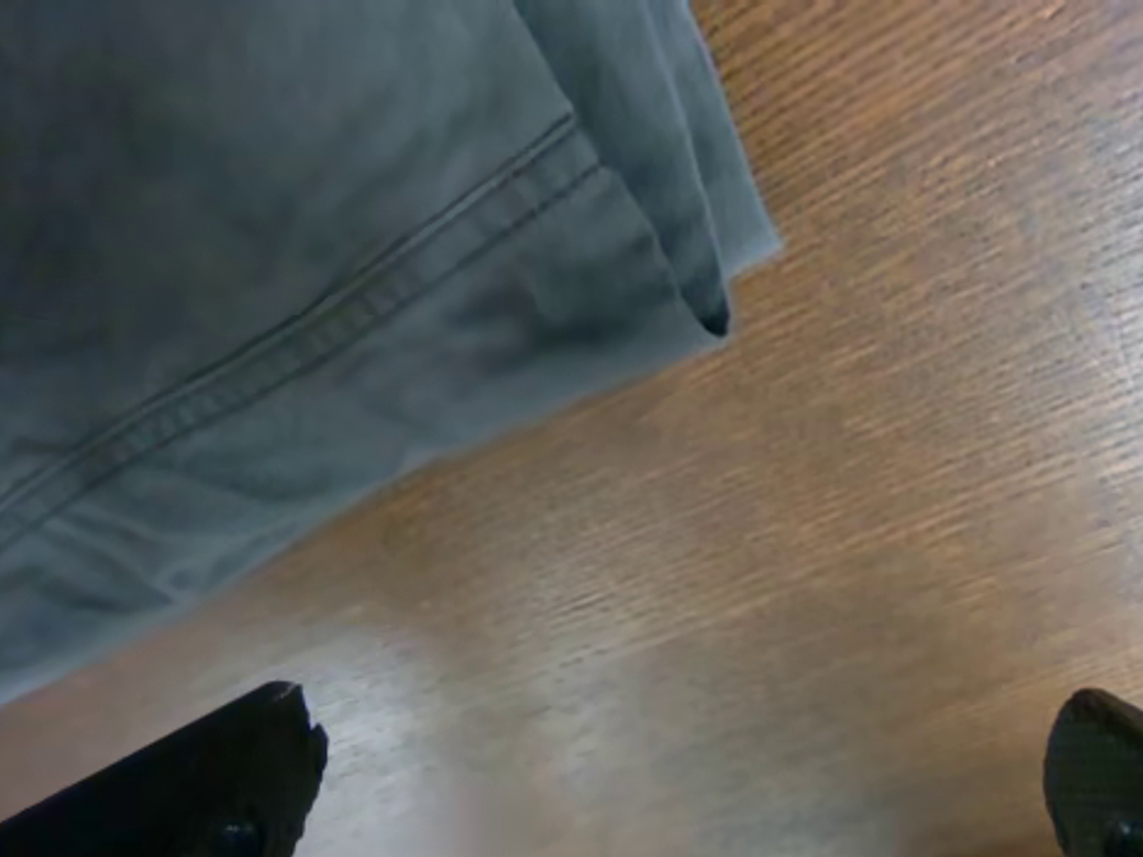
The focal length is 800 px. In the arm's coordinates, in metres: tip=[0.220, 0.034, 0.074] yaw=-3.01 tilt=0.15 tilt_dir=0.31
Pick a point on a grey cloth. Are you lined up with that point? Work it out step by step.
Grey cloth: pixel (316, 230)
Where the gripper would land: (743, 421)
Offset right in the picture ≈ -0.081 m
Offset up in the picture ≈ 0.042 m
Picture right, in the arm's axes = (cos(yaw), sin(yaw)) = (cos(-3.01), sin(-3.01)) = (-0.991, -0.131)
Picture up, in the arm's axes = (-sin(yaw), cos(yaw)) = (0.131, -0.991)
Move = offset right × picture right + offset up × picture up = -0.081 × (-0.991, -0.131) + 0.042 × (0.131, -0.991) = (0.086, -0.031) m
Goal = tip + move = (0.220, 0.034) + (0.086, -0.031) = (0.306, 0.003) m
Length of the move = √(0.086² + (-0.031)²) = 0.091 m
Lined up (within 0.02 m)? 0.091 ≥ 0.02, so no
